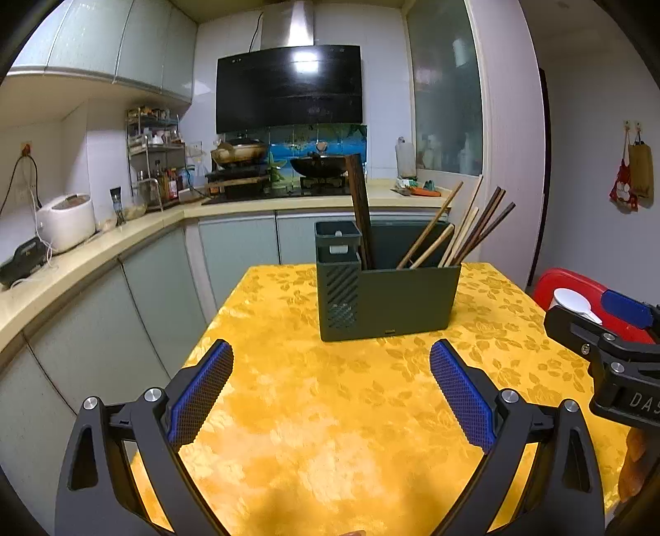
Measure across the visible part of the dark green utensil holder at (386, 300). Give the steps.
True size: about 17.1 cm
Edge pixels: (386, 221), (390, 335)
Size in pixels = sqrt((390 - 386)^2 + (335 - 221)^2) = 114 px
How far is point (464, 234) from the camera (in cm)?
33.3
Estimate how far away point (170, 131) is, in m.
1.15
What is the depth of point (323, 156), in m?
1.05
